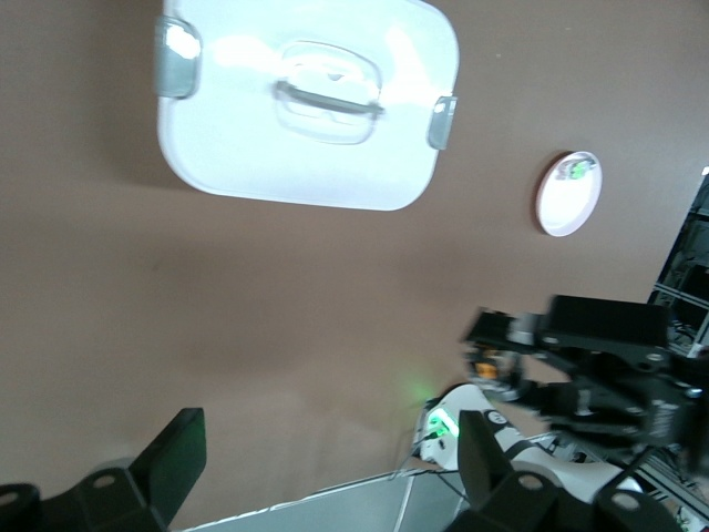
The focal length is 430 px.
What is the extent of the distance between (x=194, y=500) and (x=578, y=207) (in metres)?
0.973

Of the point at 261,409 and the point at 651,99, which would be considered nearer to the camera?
the point at 261,409

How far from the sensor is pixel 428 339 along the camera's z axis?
888 mm

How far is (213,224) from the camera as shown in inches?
23.58

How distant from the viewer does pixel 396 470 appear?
1002 millimetres

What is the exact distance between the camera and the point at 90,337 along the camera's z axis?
579mm

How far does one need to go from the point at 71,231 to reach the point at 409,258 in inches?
20.37

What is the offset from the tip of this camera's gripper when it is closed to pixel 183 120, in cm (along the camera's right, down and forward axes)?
(-15.3, -20.3, 23.5)

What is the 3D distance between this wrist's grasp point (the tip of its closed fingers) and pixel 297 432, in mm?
703

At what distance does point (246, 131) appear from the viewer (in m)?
0.428

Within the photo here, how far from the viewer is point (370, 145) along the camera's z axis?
49.4 cm

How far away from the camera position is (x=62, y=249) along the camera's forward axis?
526mm

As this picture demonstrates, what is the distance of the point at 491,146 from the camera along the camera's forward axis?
0.778 m

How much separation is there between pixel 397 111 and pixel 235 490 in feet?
2.369

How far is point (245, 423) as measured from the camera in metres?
0.751

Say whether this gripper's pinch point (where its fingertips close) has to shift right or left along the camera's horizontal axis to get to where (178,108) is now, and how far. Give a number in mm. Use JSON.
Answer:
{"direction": "left", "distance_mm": 155}

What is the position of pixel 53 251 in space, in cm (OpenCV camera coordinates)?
(-37.3, -2.4, 52.2)

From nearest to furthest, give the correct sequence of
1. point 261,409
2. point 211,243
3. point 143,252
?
1. point 143,252
2. point 211,243
3. point 261,409

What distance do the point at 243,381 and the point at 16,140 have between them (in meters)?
0.451

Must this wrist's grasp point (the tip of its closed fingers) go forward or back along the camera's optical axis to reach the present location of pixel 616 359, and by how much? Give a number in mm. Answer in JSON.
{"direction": "forward", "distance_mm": 188}

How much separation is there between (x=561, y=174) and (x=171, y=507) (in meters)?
0.924

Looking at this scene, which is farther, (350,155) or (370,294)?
(370,294)

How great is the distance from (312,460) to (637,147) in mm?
996

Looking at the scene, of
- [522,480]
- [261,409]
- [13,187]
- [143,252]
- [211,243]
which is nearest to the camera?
[522,480]

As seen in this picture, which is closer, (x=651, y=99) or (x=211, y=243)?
(x=211, y=243)

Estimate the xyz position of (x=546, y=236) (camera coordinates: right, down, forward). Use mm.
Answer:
(416, -75, 944)

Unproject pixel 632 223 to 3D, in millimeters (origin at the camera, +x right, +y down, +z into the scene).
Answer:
(694, -120, 1079)
